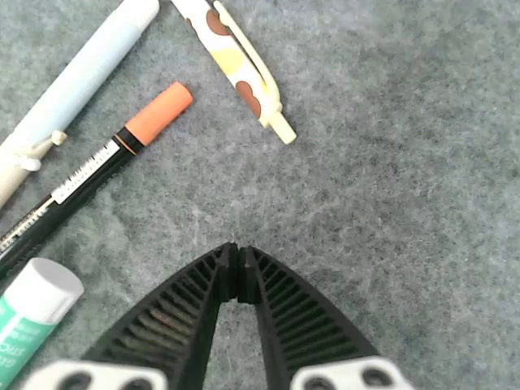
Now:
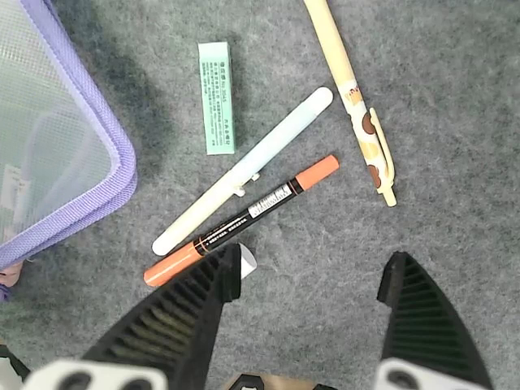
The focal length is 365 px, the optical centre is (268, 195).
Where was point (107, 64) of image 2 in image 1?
out of view
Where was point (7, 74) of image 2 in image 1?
out of view
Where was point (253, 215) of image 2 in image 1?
[60, 199]
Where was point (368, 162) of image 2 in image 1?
[234, 82]
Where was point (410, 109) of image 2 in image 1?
[279, 8]
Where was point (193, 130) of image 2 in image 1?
out of view
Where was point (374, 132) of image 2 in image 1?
[229, 34]
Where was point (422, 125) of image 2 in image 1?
[303, 26]
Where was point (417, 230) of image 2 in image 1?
[345, 179]
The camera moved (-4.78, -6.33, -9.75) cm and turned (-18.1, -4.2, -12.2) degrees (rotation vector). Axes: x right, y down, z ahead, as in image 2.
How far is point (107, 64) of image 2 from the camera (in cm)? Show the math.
Same point in image 1: out of view, so can't triangulate
Depth ≈ 21.5 cm
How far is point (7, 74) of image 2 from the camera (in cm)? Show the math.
Same point in image 1: out of view, so can't triangulate
Depth ≈ 21.8 cm
